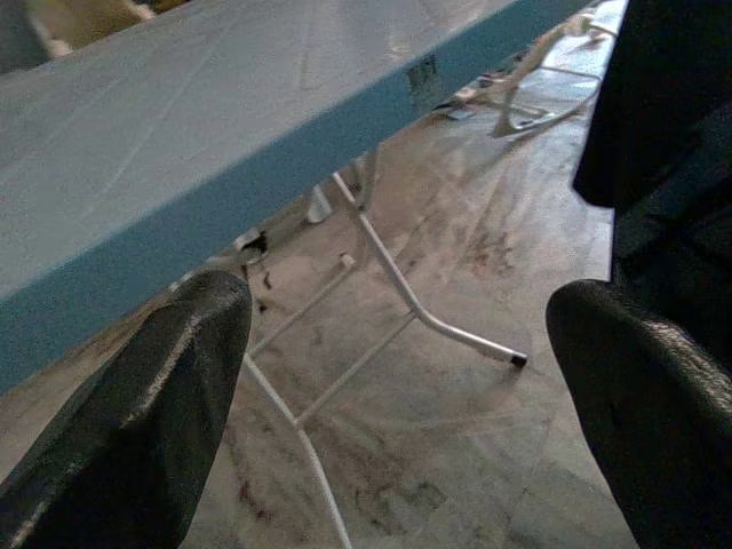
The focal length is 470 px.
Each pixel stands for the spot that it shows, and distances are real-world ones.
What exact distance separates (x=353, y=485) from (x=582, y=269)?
0.722 m

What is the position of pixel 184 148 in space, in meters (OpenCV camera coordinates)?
(-0.102, -0.070, 0.259)

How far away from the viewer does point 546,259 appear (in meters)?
1.163

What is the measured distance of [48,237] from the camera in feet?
0.699

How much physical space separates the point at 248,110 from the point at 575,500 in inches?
31.61

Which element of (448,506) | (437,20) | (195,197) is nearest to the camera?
(195,197)

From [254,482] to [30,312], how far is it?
831 mm

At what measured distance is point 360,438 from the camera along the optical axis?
928 millimetres

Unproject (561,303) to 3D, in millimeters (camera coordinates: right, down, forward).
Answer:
(40, 6, 95)

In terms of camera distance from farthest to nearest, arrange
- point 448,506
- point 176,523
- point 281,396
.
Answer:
point 281,396 → point 448,506 → point 176,523

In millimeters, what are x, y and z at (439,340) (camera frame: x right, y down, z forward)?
(165, 152, 1058)

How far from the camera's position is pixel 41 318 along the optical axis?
195 millimetres

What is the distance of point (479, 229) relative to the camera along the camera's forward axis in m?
1.305

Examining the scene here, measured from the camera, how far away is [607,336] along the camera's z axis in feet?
0.255

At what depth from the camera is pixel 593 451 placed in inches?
3.34

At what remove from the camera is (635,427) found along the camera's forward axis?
71 millimetres

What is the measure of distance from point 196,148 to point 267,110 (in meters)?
0.048

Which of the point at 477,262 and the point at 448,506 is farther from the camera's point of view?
the point at 477,262

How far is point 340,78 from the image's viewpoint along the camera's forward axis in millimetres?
289

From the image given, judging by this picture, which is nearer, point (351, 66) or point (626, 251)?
point (351, 66)

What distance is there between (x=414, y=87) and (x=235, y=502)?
87.0 centimetres

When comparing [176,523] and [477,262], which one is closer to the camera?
[176,523]

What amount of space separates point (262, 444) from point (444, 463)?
0.381 meters
